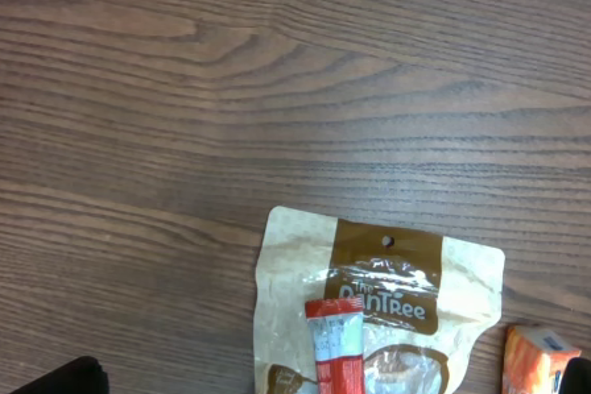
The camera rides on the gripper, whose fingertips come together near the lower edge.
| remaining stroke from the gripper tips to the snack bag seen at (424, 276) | 155 mm. |
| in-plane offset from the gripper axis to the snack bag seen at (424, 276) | 60 mm right and 70 mm down. |
